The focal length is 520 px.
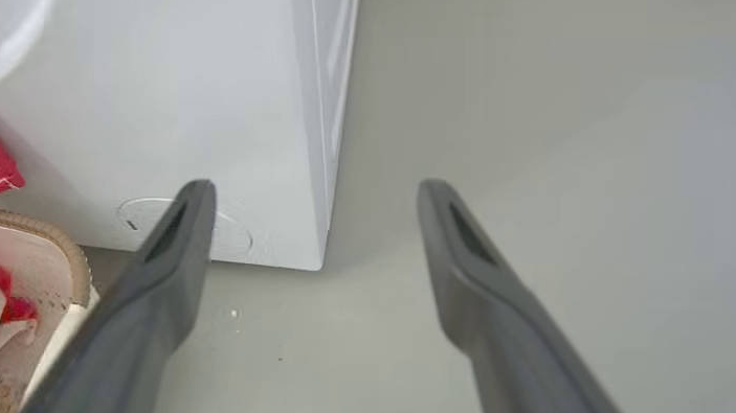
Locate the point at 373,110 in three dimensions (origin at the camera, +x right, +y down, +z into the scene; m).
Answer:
(0.005, -0.119, 0.626)

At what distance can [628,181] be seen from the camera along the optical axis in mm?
574

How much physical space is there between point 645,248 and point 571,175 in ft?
0.332

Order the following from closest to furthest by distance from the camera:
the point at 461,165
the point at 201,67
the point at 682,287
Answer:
the point at 201,67, the point at 682,287, the point at 461,165

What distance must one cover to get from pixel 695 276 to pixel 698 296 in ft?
0.065

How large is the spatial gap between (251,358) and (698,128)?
548 mm

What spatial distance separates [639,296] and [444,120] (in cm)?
26.7

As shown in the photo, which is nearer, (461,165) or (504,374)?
(504,374)

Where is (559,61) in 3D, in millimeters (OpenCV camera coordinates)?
(241, -186, 669)

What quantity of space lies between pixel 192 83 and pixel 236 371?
0.287 metres

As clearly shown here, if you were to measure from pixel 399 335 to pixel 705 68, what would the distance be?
513 millimetres

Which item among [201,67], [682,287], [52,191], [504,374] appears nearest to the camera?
[504,374]

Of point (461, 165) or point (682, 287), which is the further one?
point (461, 165)

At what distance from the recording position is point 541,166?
58.4cm

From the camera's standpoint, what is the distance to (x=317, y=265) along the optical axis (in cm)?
47.2

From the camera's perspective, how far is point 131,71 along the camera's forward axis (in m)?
0.269

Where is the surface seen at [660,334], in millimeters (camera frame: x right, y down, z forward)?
(255, 111, 488)

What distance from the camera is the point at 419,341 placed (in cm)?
48.0

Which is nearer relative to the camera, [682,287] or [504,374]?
[504,374]

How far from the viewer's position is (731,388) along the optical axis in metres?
0.464

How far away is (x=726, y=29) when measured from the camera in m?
0.699

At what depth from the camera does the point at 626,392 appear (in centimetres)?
46.2

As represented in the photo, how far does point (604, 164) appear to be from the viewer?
58.6 centimetres
